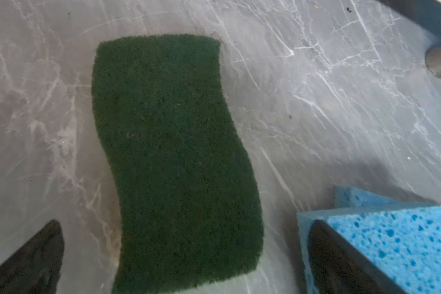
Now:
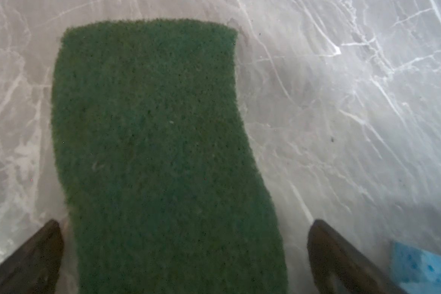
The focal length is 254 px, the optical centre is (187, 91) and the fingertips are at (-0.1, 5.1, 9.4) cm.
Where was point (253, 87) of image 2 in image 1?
[231, 81]
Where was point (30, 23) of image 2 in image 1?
[62, 38]
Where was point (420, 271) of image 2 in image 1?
[351, 201]
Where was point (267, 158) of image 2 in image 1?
[244, 132]
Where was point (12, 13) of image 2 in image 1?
[48, 31]
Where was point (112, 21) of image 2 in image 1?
[133, 36]
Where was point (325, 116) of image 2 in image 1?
[284, 100]
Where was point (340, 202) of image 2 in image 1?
[297, 161]
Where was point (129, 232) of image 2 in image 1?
[153, 178]
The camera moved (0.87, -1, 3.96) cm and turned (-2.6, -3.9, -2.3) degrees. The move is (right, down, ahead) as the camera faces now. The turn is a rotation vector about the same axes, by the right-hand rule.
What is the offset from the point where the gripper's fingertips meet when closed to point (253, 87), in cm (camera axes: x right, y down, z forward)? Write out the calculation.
In image 1: (231, 81)
Lens distortion: small, but non-square pixels can throw off triangulation
Depth ≈ 12.0 cm
Right of the camera = (x - centre x) · depth / focal length = (253 - 187) · 12.0 / 254 = 3.1 cm
Down from the camera = (y - centre y) · depth / focal length = (87 - 91) · 12.0 / 254 = -0.2 cm
From the fingertips = (right, down, depth) - fingertips = (3.1, -0.2, 12.0) - (-0.1, 5.1, 9.4) = (3.2, -5.3, 2.6) cm
Between the fingers? no
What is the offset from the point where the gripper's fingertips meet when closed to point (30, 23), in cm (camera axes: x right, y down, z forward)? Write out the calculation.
In image 1: (62, 38)
Lens distortion: small
With the camera's turn undone = (62, 38) rotated by (2.6, 3.9, 2.3) degrees = (84, 23)
Disparity in x = 84 - 30 = 54 px
Pixels from centre = 84 - 187 = -103 px
Depth = (focal length · move right - pixels from centre · move ahead) / disparity = (254 · 0.87 - (-103) · 3.96) / 54 = (220.98 - (-407.88)) / 54 = 628.86 / 54 = 11.6 cm
Right of the camera ≈ -7.1 cm
Down from the camera ≈ -2.9 cm
From the fingertips = (right, down, depth) - fingertips = (-7.1, -2.9, 11.6) - (-0.1, 5.1, 9.4) = (-7.0, -8.0, 2.2) cm
Between the fingers? no
